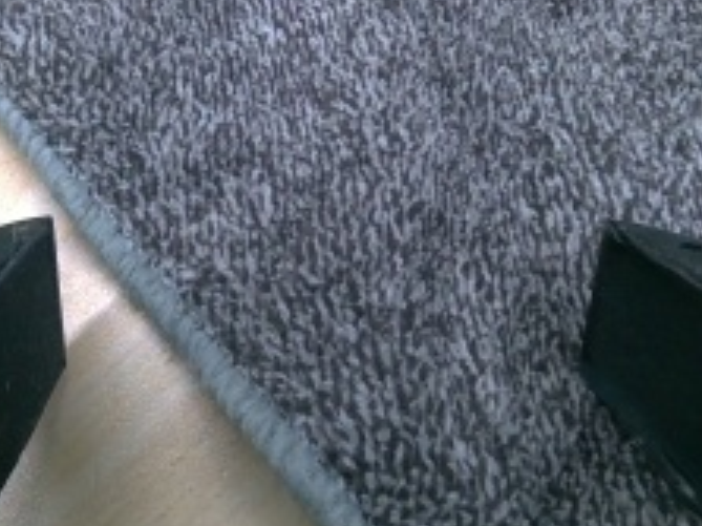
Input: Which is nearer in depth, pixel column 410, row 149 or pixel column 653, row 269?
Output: pixel column 653, row 269
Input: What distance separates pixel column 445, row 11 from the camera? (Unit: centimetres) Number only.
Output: 13.0
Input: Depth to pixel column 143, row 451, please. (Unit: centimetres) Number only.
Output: 9.7
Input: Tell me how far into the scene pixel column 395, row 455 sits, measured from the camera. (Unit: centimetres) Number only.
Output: 8.9
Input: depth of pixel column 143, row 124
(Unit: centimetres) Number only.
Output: 10.5
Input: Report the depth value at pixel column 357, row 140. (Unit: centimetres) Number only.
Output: 10.8
